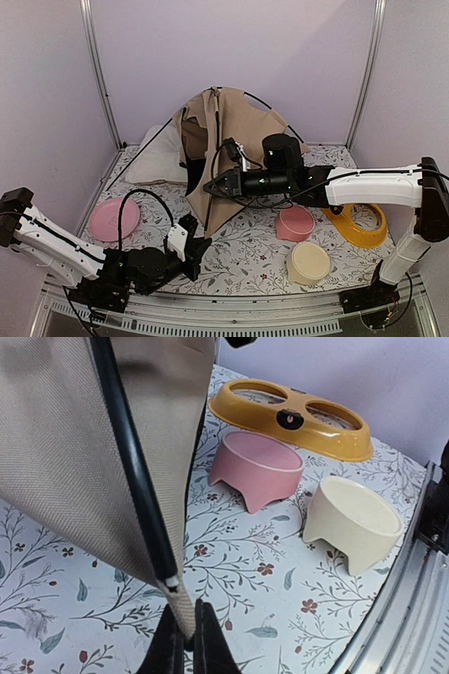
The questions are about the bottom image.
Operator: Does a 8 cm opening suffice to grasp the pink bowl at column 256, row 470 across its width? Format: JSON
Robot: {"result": false}
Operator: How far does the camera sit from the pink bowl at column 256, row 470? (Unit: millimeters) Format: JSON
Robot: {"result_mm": 325}
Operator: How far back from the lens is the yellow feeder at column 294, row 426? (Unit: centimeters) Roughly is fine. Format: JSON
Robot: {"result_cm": 49}
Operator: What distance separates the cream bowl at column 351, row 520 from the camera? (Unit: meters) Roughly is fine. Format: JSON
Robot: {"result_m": 0.25}
